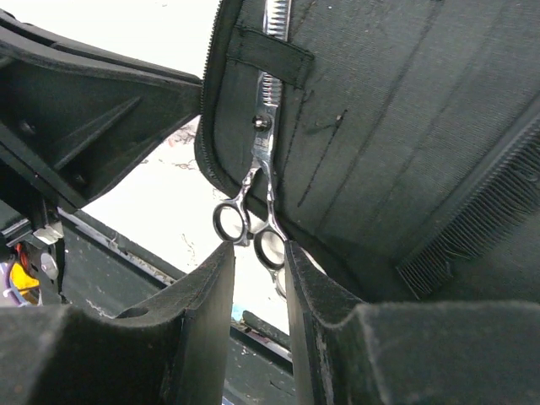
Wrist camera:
If I want to set a napkin beside the plain scissors on the side facing the black comb, which side of the plain scissors is that in the image, right or left?
right
Of the two upright gridlines in a rule-of-thirds overlay, which one, left or right, is closer to the black comb?
right
